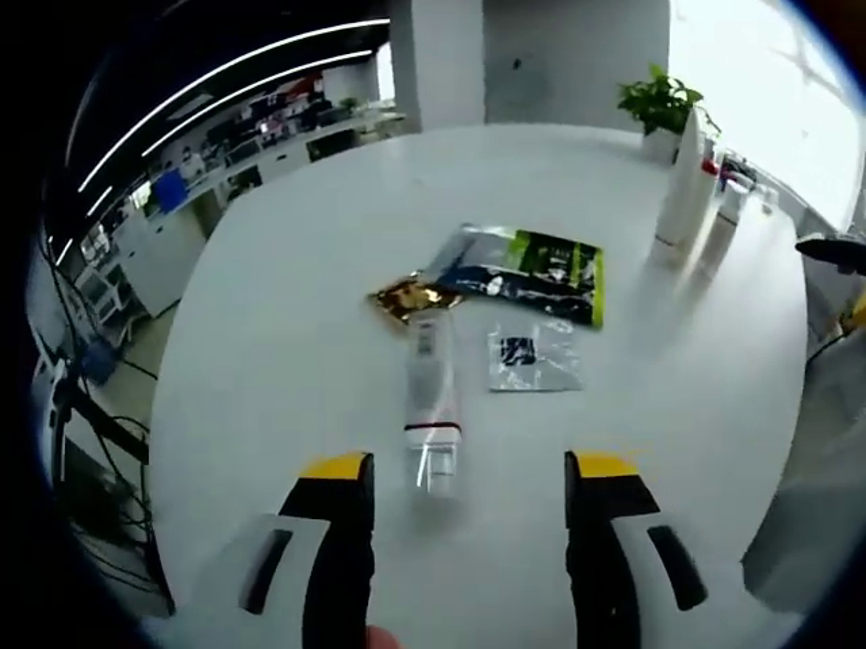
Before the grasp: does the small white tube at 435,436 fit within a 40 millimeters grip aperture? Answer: yes
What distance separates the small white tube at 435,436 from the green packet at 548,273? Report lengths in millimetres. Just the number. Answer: 178
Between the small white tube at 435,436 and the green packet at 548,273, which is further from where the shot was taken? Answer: green packet
